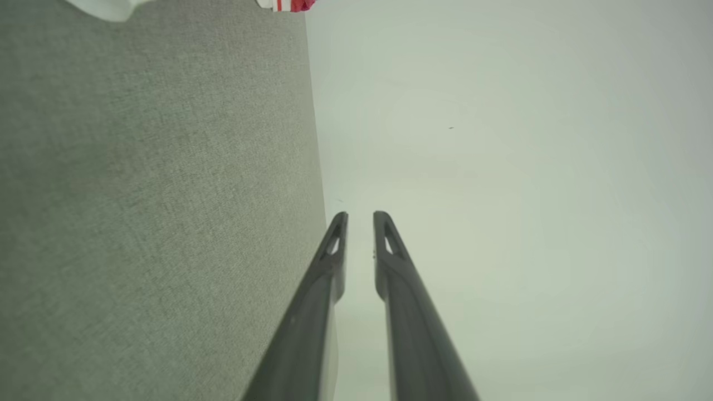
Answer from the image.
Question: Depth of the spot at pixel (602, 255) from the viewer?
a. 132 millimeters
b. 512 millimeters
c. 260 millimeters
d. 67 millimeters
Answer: b

